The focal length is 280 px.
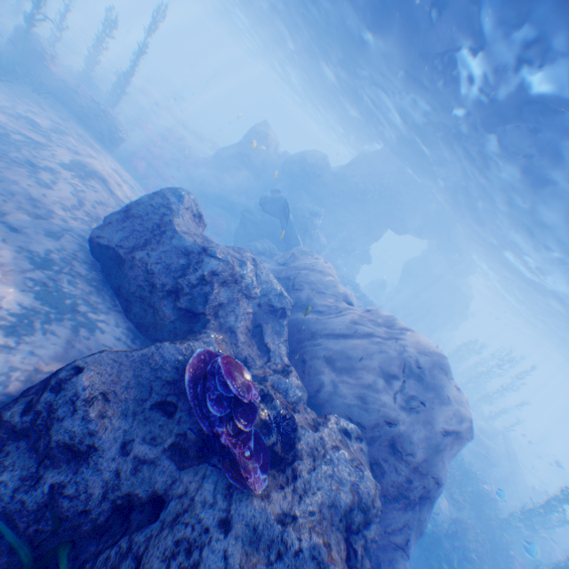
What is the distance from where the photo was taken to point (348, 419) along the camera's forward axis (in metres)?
6.66

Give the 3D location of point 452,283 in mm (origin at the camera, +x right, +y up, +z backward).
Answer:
(21133, 168, -35875)

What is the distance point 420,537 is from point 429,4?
1894 cm

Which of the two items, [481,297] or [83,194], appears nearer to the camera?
[83,194]

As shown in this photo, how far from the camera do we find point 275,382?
20.0ft

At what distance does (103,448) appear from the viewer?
12.3 feet

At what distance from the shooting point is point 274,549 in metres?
3.58

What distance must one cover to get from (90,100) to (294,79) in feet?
84.8

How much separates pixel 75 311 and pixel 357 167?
85.9ft

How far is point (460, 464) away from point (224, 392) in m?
18.3

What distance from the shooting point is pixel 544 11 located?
650 centimetres

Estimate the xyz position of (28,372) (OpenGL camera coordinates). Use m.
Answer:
(-4.08, -1.39, -4.53)

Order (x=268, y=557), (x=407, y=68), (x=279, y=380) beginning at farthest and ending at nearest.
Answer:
(x=407, y=68) > (x=279, y=380) > (x=268, y=557)

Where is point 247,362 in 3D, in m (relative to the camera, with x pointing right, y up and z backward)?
(-0.90, -1.91, -6.98)

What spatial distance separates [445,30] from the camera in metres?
9.31

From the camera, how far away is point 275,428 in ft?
16.6

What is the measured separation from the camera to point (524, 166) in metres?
11.8

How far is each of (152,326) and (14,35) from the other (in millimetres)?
20013

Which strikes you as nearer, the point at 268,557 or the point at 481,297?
the point at 268,557

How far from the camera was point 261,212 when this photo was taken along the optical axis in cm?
2184

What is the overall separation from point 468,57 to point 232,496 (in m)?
13.7

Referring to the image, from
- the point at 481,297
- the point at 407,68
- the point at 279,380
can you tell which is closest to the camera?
the point at 279,380

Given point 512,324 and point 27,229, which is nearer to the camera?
point 27,229
